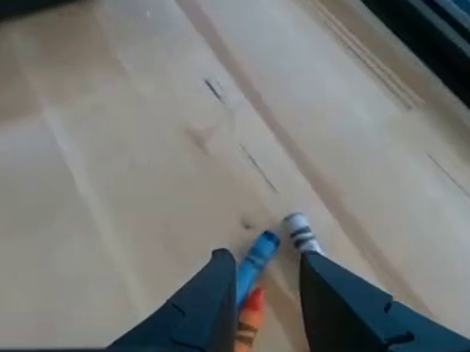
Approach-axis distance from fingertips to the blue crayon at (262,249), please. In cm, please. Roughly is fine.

about 4 centimeters

